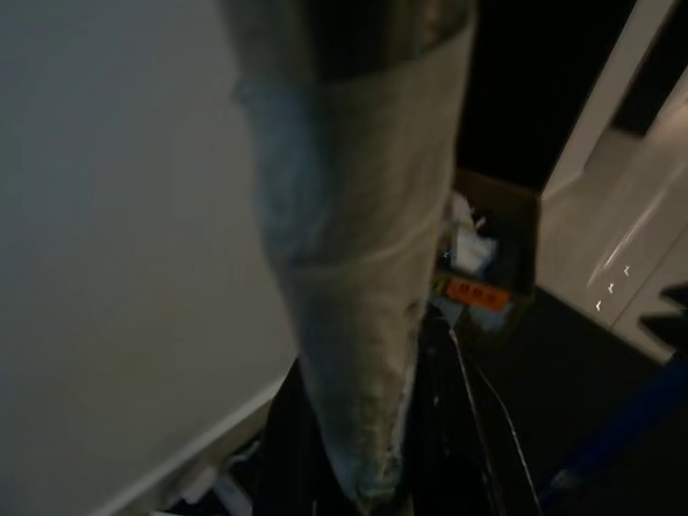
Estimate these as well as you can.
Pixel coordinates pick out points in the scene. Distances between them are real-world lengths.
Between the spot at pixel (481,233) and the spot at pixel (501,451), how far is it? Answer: 111 cm
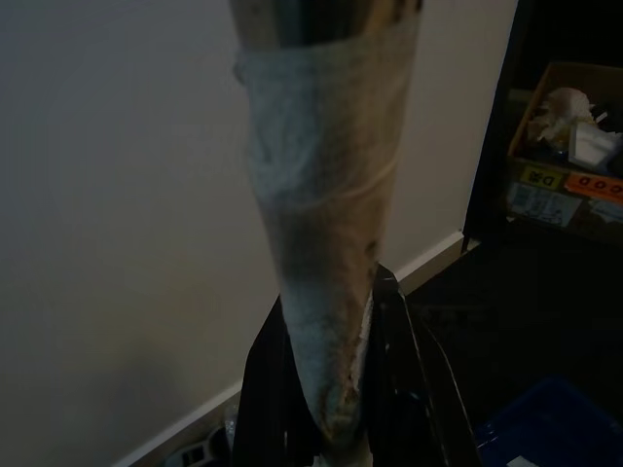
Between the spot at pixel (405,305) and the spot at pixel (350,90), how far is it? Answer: 4 cm
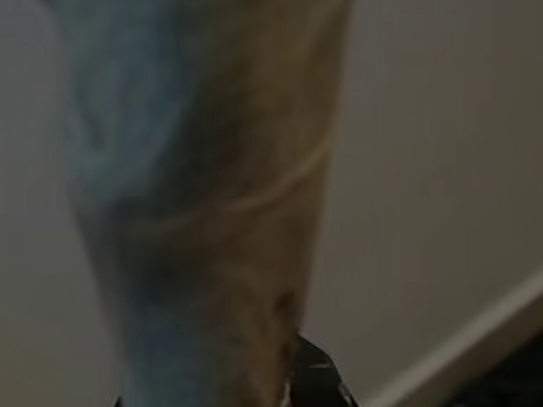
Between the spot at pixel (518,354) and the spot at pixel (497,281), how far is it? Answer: 13 cm
